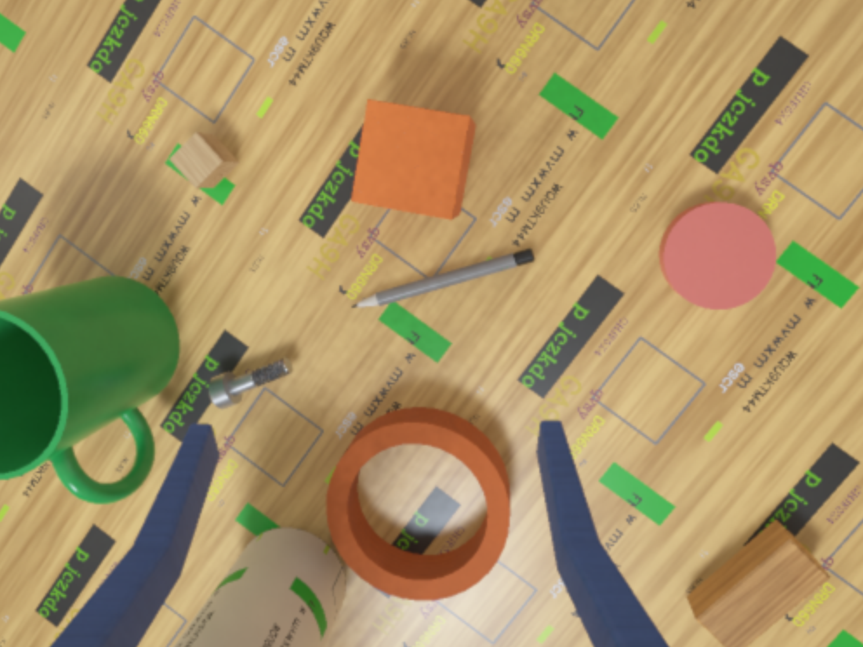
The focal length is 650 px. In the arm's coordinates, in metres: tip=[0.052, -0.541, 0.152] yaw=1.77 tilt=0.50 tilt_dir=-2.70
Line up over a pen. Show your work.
Pen: pixel (449, 279)
Where the gripper would land: (464, 276)
Error right in the picture ≈ -0.007 m
Error up in the picture ≈ -0.002 m
Picture right, in the arm's axes = (cos(yaw), sin(yaw)) = (cos(1.77), sin(1.77)) = (-0.198, 0.980)
Picture up, in the arm's axes = (-sin(yaw), cos(yaw)) = (-0.980, -0.198)
Move = error right × picture right + error up × picture up = -0.007 × (-0.198, 0.980) + (-0.002) × (-0.980, -0.198) = (0.003, -0.006) m
Goal = tip + move = (0.052, -0.541) + (0.003, -0.006) = (0.055, -0.547) m
Length of the move = √(0.003² + (-0.006)²) = 0.007 m
Lined up already (within 0.02 m)? 0.007 < 0.02, so yes
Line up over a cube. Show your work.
Cube: pixel (413, 159)
Where the gripper would land: (464, 276)
Error right in the picture ≈ -0.021 m
Error up in the picture ≈ 0.061 m
Picture right, in the arm's axes = (cos(yaw), sin(yaw)) = (cos(1.77), sin(1.77)) = (-0.198, 0.980)
Picture up, in the arm's axes = (-sin(yaw), cos(yaw)) = (-0.980, -0.198)
Move = error right × picture right + error up × picture up = -0.021 × (-0.198, 0.980) + 0.061 × (-0.980, -0.198) = (-0.056, -0.033) m
Goal = tip + move = (0.052, -0.541) + (-0.056, -0.033) = (-0.004, -0.574) m
Length of the move = √((-0.056)² + (-0.033)²) = 0.065 m
Lined up already (within 0.02 m)? 0.065 ≥ 0.02, so no
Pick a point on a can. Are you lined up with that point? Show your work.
Can: pixel (251, 640)
Where the gripper would land: (464, 276)
Error right in the picture ≈ -0.088 m
Error up in the picture ≈ -0.153 m
Picture right, in the arm's axes = (cos(yaw), sin(yaw)) = (cos(1.77), sin(1.77)) = (-0.198, 0.980)
Picture up, in the arm's axes = (-sin(yaw), cos(yaw)) = (-0.980, -0.198)
Move = error right × picture right + error up × picture up = -0.088 × (-0.198, 0.980) + (-0.153) × (-0.980, -0.198) = (0.167, -0.056) m
Goal = tip + move = (0.052, -0.541) + (0.167, -0.056) = (0.219, -0.597) m
Length of the move = √(0.167² + (-0.056)²) = 0.176 m
Lined up (within 0.02 m)? 0.176 ≥ 0.02, so no
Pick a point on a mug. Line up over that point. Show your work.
Mug: pixel (94, 362)
Where the gripper would land: (464, 276)
Error right in the picture ≈ -0.168 m
Error up in the picture ≈ -0.033 m
Picture right, in the arm's axes = (cos(yaw), sin(yaw)) = (cos(1.77), sin(1.77)) = (-0.198, 0.980)
Picture up, in the arm's axes = (-sin(yaw), cos(yaw)) = (-0.980, -0.198)
Move = error right × picture right + error up × picture up = -0.168 × (-0.198, 0.980) + (-0.033) × (-0.980, -0.198) = (0.066, -0.158) m
Goal = tip + move = (0.052, -0.541) + (0.066, -0.158) = (0.118, -0.699) m
Length of the move = √(0.066² + (-0.158)²) = 0.171 m
Lined up already (within 0.02 m)? 0.171 ≥ 0.02, so no
